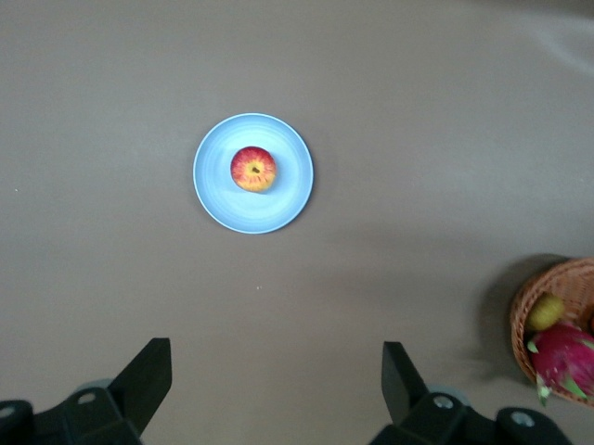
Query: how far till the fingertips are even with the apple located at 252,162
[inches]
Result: about 15.8 inches
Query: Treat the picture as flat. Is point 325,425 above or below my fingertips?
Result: below
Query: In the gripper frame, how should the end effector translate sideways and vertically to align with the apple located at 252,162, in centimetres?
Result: 6.2 centimetres to the left, then 12.6 centimetres up
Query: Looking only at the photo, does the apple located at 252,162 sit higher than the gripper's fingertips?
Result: yes
